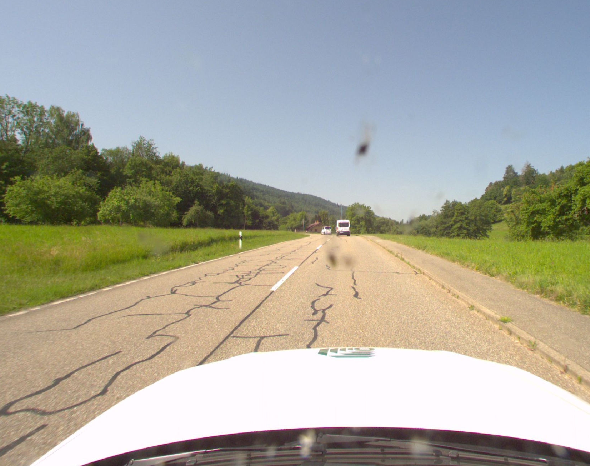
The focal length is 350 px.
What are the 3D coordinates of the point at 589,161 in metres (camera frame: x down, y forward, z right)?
(-5.27, 23.02, 22.26)

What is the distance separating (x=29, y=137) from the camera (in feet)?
242

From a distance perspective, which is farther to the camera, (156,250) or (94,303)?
(156,250)

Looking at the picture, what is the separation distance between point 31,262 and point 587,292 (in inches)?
515

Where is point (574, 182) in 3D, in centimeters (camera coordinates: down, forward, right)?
(-376, 2368, 2146)

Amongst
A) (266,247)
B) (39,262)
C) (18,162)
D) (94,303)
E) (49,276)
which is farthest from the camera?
(18,162)

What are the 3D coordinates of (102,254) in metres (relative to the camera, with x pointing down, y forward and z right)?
(0.65, 12.09, -5.99)

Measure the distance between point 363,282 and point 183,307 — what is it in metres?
4.01

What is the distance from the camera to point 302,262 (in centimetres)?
1280

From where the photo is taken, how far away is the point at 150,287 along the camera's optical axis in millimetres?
8657

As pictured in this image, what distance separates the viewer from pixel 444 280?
7678 millimetres

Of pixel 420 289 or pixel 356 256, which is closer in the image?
pixel 420 289

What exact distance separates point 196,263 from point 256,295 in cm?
698

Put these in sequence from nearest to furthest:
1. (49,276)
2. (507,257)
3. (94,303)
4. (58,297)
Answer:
(94,303) → (58,297) → (507,257) → (49,276)

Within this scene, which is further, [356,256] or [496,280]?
[356,256]

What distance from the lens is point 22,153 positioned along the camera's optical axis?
81.3 metres

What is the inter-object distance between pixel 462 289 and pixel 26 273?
10769 millimetres

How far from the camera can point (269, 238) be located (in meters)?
32.2

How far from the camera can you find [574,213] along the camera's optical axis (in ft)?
78.4

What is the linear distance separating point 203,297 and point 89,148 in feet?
274

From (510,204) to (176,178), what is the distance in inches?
2788

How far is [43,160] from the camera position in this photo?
69.9m

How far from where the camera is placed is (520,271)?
7.19m
